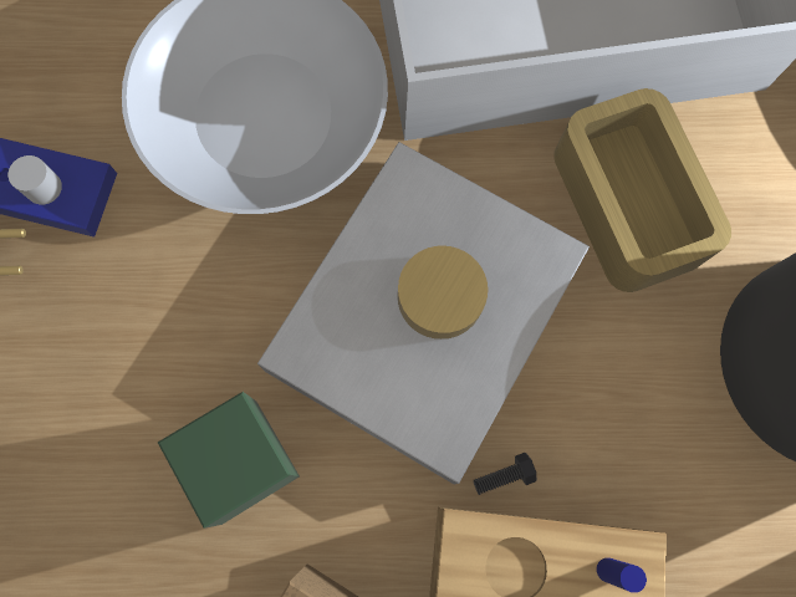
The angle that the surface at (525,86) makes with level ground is 90°.
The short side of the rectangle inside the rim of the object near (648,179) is 1.5 inches.
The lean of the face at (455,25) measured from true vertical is 90°.
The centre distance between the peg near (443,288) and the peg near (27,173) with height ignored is 8.0 inches.
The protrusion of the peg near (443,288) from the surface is 0.6 inches.
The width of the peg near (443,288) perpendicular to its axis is 1.6 inches.
